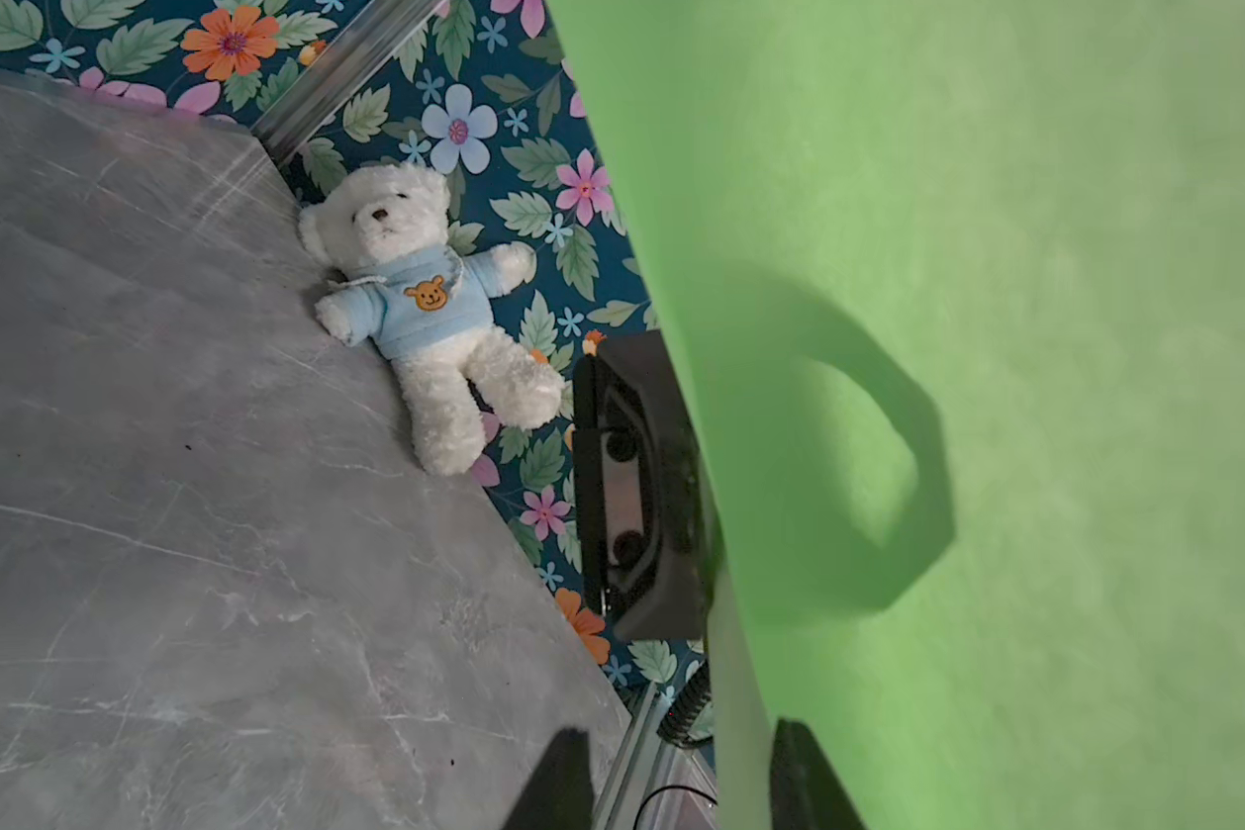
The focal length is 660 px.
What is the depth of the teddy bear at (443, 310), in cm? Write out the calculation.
Real size ≈ 30.3 cm
Edges: (347, 176), (528, 428)
Apparent size = √((528 - 347)² + (428 - 176)²) = 310 px
Distance from the camera = focal length × real size / apparent size = 660 × 30.3 / 310 = 64.5 cm
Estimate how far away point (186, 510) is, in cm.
44.1
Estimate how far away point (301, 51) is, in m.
0.692
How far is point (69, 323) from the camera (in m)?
0.438
